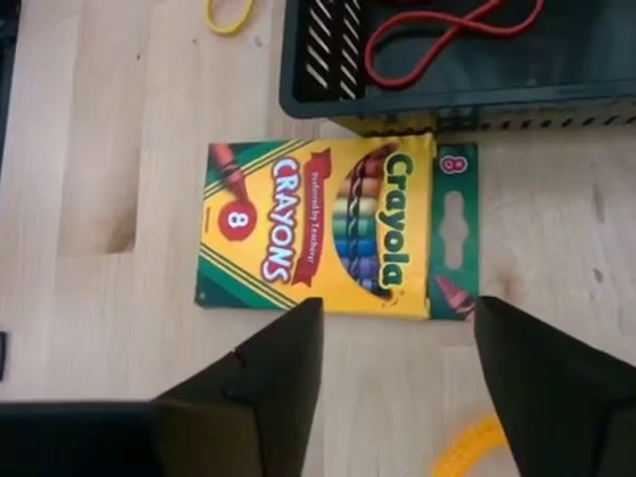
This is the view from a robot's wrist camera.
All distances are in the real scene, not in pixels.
From point (278,264), how far is point (334,376)? A rough figure will do. Answer: 5 cm
Which is at less depth: point (157,134) or point (284,70)? Answer: Point (284,70)
Let me know the depth of point (388,345). A rough figure will do. Answer: 17 cm
In this picture, how far from the camera is point (615,341)? A rough figure will do. Answer: 14 cm
